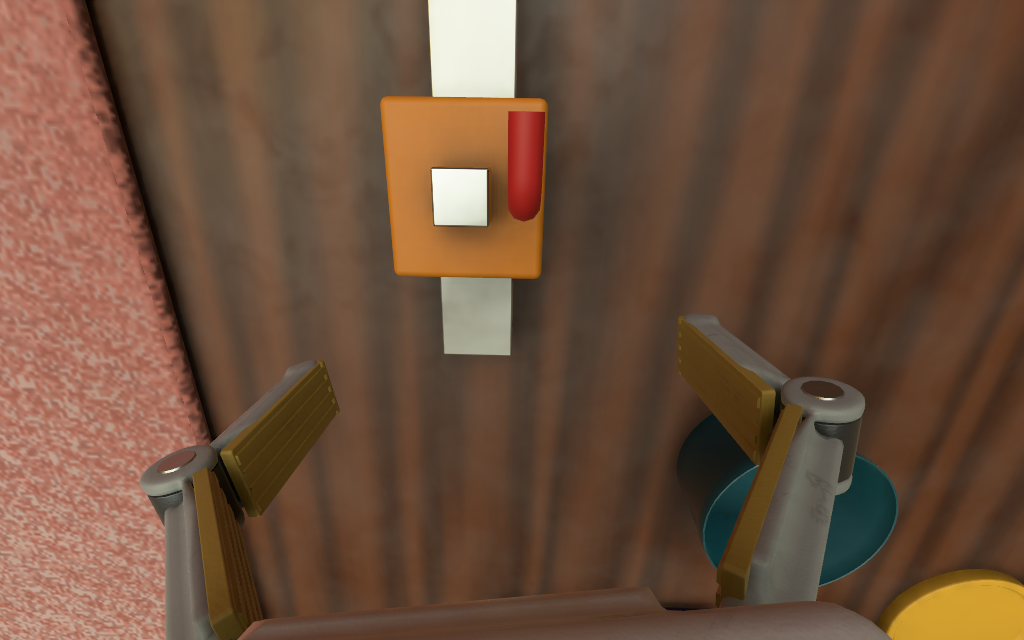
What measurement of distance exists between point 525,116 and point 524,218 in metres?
0.028

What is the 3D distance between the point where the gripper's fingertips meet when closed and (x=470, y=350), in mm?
55

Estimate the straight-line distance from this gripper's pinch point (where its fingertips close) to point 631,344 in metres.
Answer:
0.104

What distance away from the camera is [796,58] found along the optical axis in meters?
0.192

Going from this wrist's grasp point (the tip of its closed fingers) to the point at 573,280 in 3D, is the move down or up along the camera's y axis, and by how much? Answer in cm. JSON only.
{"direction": "up", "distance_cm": 4.0}

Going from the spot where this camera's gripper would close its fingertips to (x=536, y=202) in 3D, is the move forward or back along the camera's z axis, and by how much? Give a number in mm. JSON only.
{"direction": "back", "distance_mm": 50}

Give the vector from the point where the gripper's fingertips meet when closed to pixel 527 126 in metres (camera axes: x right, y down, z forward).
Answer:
(0.008, -0.068, -0.062)

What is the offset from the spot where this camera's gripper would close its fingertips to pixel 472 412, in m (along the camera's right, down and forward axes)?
(-0.020, 0.038, 0.092)

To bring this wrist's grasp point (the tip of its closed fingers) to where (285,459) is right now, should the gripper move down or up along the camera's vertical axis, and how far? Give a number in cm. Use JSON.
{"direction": "down", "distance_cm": 2.7}

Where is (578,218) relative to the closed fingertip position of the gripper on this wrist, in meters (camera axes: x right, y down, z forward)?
(0.039, -0.071, 0.048)

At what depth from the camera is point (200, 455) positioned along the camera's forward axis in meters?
0.117

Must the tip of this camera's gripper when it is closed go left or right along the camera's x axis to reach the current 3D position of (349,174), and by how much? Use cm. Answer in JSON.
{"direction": "left", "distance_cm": 7.7}

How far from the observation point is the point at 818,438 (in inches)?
3.92

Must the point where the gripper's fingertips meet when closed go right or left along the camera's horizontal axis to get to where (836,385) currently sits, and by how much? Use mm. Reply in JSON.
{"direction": "right", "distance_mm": 85}

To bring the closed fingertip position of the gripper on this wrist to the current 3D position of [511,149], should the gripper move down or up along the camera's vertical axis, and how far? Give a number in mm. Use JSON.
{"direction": "up", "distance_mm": 64}

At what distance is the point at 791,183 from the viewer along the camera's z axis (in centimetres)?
21.2

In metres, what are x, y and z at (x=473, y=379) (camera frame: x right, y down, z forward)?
(-0.023, 0.036, 0.255)

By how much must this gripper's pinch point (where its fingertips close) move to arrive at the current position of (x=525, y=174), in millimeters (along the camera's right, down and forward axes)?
(8, -58, -57)
